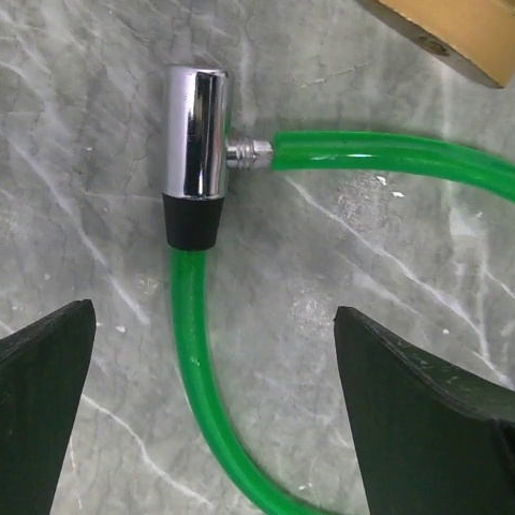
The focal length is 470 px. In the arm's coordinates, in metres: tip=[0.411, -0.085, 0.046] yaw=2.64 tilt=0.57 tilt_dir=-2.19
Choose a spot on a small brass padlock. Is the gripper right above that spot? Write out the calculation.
Small brass padlock: pixel (480, 32)
Going straight down, the gripper lands at: (212, 278)
Offset right in the image ~ 0.084 m
Offset up in the image ~ 0.086 m
Image right, in the arm's axes = (cos(yaw), sin(yaw)) = (cos(2.64), sin(2.64)) = (-0.877, 0.481)
Image up, in the arm's axes = (-sin(yaw), cos(yaw)) = (-0.481, -0.877)
Move = offset right * image right + offset up * image up = 0.084 * (-0.877, 0.481) + 0.086 * (-0.481, -0.877) = (-0.115, -0.035) m
New position = tip + move = (0.411, -0.085) + (-0.115, -0.035) = (0.296, -0.120) m
Distance to move = sqrt((-0.115)**2 + (-0.035)**2) = 0.120 m
Lined up (within 0.02 m)? 0.120 >= 0.02, so no
